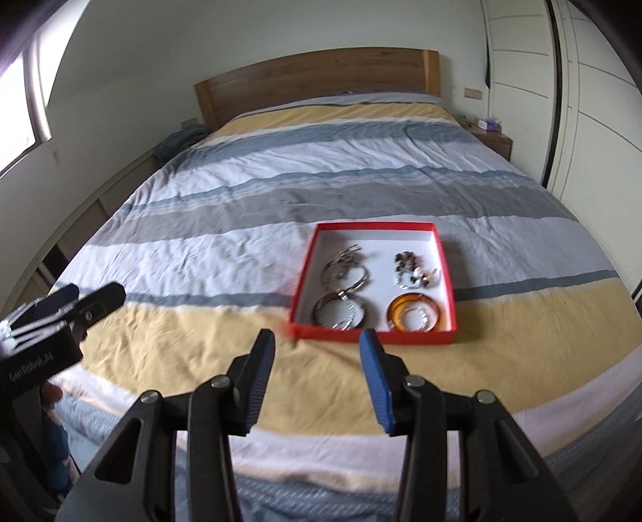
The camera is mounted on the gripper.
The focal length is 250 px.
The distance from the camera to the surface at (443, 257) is 325 mm.
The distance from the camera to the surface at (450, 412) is 65 mm.
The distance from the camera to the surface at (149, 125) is 1458 mm.
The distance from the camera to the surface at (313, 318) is 335 mm.
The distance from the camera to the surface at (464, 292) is 319 mm.
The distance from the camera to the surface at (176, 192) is 789 mm.
